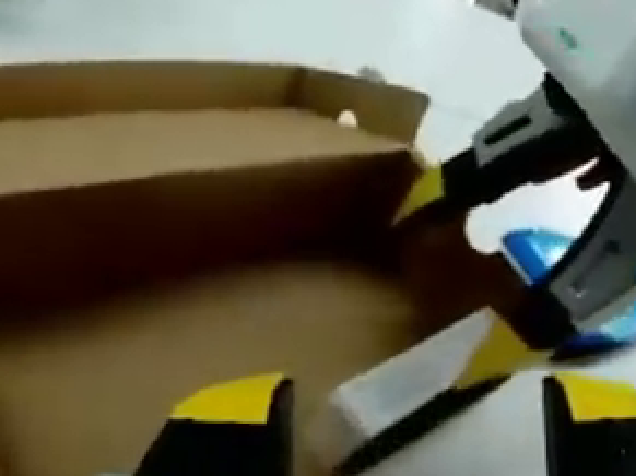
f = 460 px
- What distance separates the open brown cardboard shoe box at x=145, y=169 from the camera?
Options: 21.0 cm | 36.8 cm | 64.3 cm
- 21.0 cm
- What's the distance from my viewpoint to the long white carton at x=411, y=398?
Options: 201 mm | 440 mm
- 201 mm
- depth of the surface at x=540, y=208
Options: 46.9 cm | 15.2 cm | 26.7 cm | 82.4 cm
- 46.9 cm
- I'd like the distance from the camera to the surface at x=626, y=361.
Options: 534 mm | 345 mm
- 345 mm
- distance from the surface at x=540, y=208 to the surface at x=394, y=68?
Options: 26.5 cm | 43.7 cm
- 26.5 cm
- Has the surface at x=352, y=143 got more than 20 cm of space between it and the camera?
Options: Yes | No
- Yes
